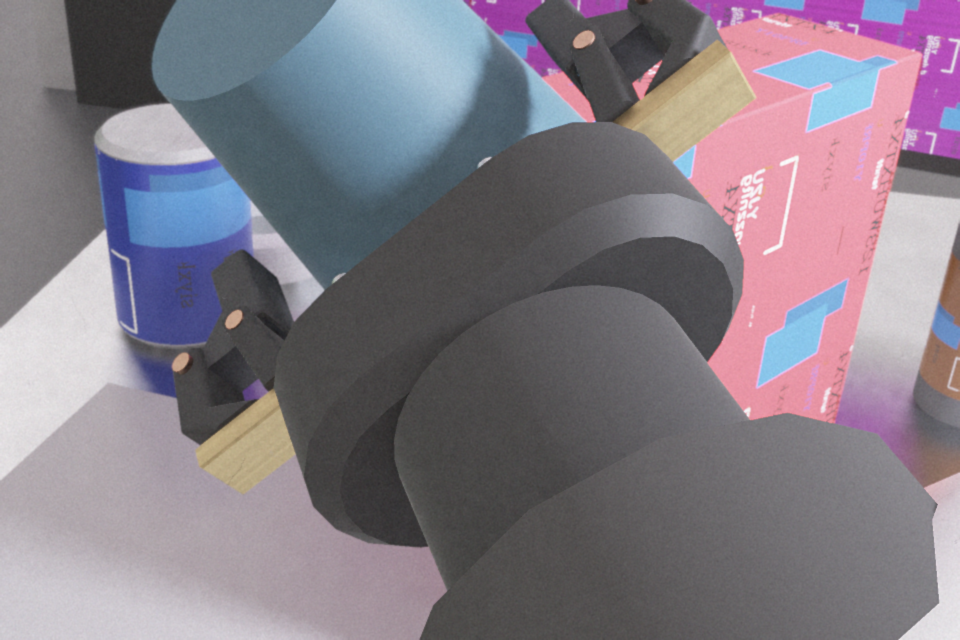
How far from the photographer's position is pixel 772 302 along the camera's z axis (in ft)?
1.325

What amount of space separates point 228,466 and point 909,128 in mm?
554

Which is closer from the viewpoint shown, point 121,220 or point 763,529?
point 763,529

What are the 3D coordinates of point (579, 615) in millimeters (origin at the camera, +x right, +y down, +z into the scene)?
(11, 33, 132)

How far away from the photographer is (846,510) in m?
0.137

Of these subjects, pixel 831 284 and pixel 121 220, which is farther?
pixel 121 220

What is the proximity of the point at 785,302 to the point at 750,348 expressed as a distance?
0.021 metres

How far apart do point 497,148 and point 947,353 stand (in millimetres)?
401

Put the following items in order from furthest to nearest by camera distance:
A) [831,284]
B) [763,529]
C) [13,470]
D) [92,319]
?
1. [92,319]
2. [13,470]
3. [831,284]
4. [763,529]

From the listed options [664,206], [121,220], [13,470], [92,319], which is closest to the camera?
[664,206]

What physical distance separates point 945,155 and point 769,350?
33.1cm

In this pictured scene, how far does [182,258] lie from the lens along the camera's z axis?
1.940ft

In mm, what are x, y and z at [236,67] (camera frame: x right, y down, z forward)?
(-47, -49, 230)

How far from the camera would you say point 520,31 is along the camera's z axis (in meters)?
0.745

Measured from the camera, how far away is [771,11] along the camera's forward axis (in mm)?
683

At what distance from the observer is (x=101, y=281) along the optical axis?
0.680m

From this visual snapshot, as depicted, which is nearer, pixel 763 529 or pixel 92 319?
pixel 763 529

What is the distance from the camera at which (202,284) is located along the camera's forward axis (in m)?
0.602

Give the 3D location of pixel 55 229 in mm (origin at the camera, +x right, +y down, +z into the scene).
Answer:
(-972, -207, 2726)

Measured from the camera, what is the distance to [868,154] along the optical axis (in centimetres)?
40.9

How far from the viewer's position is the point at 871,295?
2.320 feet

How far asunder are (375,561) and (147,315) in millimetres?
203
